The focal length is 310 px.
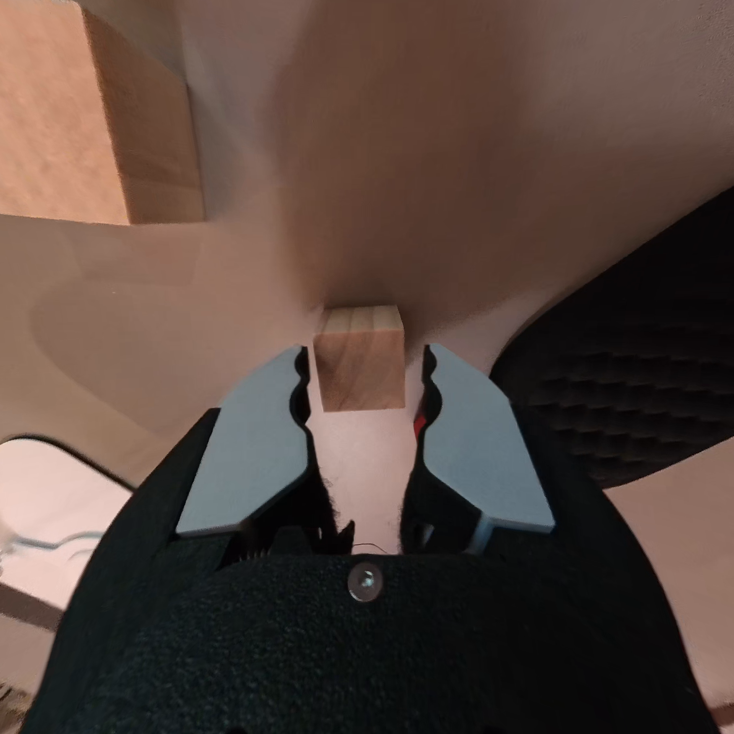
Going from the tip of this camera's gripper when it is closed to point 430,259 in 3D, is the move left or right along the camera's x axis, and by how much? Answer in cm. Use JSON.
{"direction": "right", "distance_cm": 3.1}

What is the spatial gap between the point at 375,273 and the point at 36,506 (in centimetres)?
28.4

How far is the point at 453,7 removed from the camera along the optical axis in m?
0.112

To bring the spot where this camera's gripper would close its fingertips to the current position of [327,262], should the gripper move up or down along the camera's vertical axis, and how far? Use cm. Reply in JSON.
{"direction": "up", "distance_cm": 4.3}

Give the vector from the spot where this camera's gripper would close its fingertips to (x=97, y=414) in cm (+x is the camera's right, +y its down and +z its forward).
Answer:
(-16.5, 3.8, 4.4)

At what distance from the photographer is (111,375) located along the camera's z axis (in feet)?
0.580

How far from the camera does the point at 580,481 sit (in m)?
0.069

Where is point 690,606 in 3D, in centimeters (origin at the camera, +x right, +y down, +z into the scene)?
(29.1, 21.5, 27.7)

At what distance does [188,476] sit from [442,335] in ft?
0.436

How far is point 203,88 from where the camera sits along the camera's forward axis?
12.2 centimetres

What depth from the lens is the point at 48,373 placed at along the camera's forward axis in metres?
0.176

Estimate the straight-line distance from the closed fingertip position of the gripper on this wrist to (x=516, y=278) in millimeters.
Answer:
84

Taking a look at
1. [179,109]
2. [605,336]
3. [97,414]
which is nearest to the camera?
[179,109]

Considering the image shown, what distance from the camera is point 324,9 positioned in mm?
112

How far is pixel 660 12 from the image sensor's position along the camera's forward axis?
0.368 feet

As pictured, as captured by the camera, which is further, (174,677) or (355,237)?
(355,237)

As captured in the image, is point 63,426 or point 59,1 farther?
point 63,426

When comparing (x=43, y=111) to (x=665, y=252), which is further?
(x=665, y=252)

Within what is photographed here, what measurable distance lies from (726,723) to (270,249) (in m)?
0.696

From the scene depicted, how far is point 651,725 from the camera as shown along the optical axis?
1.44 inches

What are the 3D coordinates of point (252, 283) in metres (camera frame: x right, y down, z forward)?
(-0.058, -0.042, 0.155)

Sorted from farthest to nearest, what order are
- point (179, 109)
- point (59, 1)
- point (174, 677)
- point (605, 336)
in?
1. point (605, 336)
2. point (179, 109)
3. point (59, 1)
4. point (174, 677)

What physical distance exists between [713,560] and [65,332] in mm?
482

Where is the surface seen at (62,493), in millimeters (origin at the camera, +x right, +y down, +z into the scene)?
(-209, 87, 211)

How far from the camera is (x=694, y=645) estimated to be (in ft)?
1.006

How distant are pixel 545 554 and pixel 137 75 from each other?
0.168 m

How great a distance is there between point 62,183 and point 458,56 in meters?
0.144
